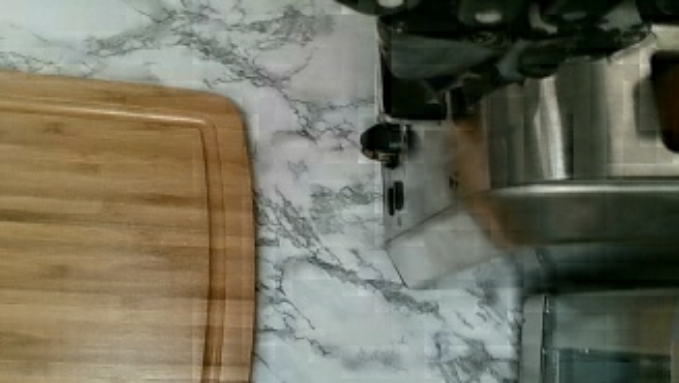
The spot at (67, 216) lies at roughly 357 mm from the camera.
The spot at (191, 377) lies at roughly 349 mm from the camera.
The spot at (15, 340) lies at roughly 340 mm from the camera.
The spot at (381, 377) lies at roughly 383 mm from the camera.
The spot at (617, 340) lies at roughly 289 mm from the camera.
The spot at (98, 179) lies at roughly 365 mm from the camera.
